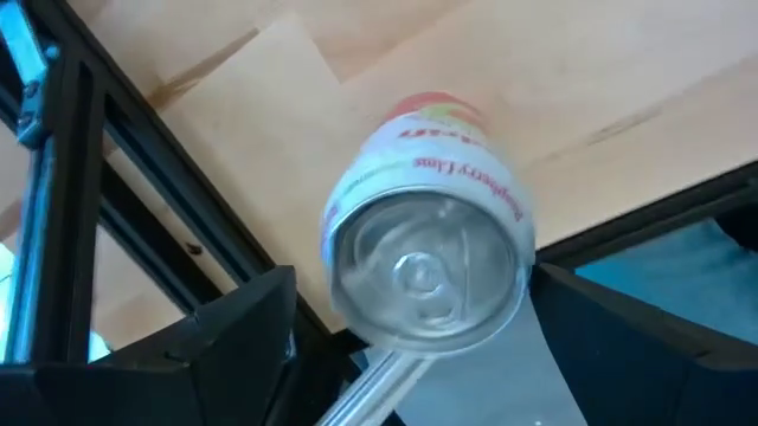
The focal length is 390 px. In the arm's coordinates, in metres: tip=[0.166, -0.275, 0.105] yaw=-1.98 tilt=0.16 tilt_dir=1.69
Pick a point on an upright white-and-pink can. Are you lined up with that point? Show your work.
Upright white-and-pink can: at (428, 237)
Where the gripper would land: (417, 283)
Offset right in the image ~ 0.002 m
Offset up in the image ~ 0.015 m
Image right, in the arm's axes = (cos(yaw), sin(yaw)) = (cos(-1.98), sin(-1.98)) = (-0.398, -0.917)
Image up, in the arm's axes = (-sin(yaw), cos(yaw)) = (0.917, -0.398)
Move = offset right * image right + offset up * image up = 0.002 * (-0.398, -0.917) + 0.015 * (0.917, -0.398) = (0.013, -0.008) m
Goal = tip + move = (0.166, -0.275) + (0.013, -0.008) = (0.179, -0.283) m
Length of the move = sqrt(0.013**2 + (-0.008)**2) = 0.015 m
Lined up (within 0.02 m)? 0.015 < 0.02, so yes
